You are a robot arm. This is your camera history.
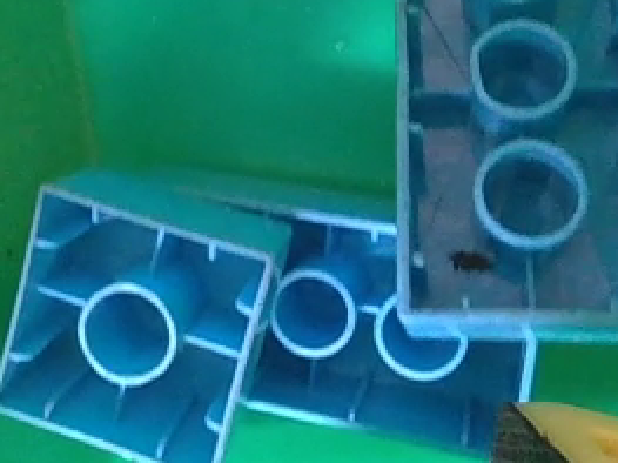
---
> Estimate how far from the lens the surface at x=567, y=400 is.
roughly 156 mm
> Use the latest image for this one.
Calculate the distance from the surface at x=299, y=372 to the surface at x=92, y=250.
roughly 36 mm
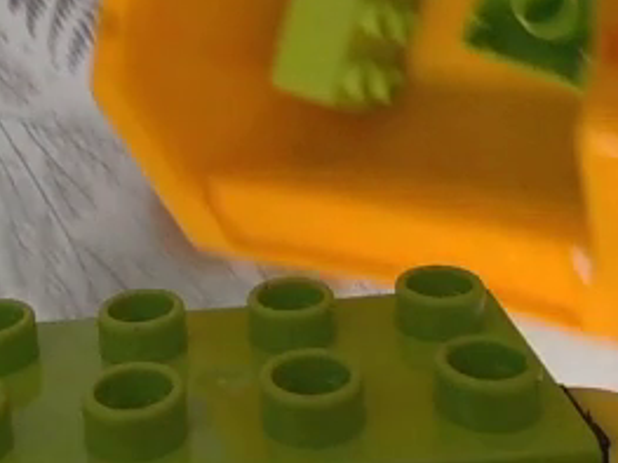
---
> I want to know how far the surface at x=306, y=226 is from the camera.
roughly 228 mm
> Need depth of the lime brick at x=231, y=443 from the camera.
roughly 75 mm
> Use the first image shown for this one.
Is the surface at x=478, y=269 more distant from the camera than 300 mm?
no
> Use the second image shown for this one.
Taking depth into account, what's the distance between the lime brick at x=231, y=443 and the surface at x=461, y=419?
roughly 19 mm
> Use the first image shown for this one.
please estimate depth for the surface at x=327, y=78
roughly 156 mm
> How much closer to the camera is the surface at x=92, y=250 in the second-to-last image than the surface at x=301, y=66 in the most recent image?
94 mm
